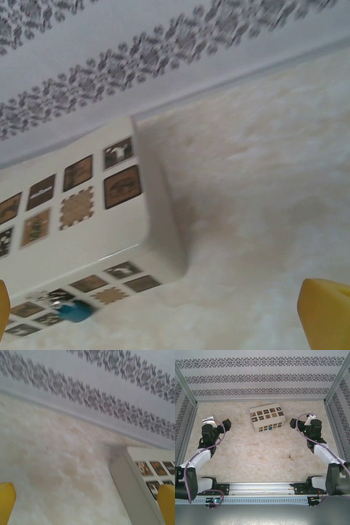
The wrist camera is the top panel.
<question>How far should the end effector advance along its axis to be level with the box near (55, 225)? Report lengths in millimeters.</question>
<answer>approx. 170 mm</answer>
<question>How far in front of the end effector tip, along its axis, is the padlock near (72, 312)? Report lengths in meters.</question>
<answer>approx. 0.13 m</answer>
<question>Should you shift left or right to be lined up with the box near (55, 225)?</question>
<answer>left</answer>
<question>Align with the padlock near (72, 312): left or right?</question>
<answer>left</answer>
